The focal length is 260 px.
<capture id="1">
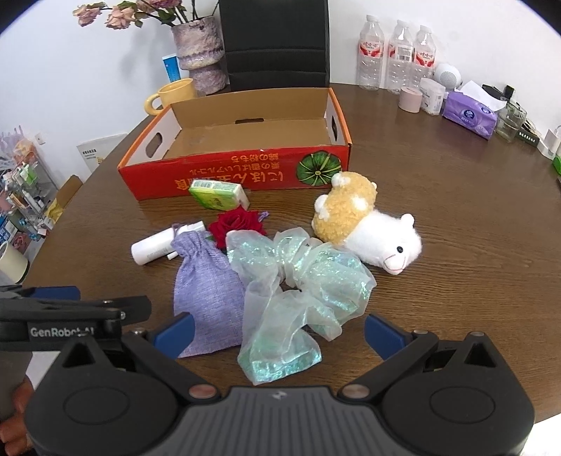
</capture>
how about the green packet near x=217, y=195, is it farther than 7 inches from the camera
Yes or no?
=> Yes
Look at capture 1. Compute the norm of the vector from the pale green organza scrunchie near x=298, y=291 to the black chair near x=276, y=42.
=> About 22.9 inches
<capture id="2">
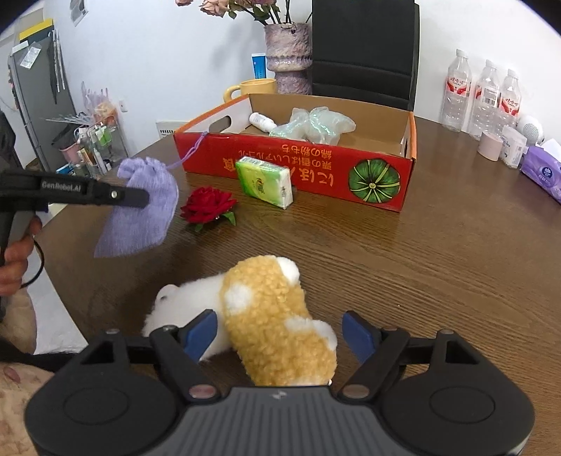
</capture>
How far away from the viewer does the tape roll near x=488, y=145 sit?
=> About 15.2 inches
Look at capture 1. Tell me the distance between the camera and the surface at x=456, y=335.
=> About 8.6 inches
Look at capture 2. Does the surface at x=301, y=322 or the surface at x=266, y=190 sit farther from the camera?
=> The surface at x=266, y=190
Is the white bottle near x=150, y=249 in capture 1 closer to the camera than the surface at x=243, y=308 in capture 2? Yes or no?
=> No
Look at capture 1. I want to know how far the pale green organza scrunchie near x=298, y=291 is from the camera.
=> About 8.8 inches
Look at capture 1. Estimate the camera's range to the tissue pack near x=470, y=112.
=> About 16.7 inches
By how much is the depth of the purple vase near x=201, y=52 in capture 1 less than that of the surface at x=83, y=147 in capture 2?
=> 34.4 inches
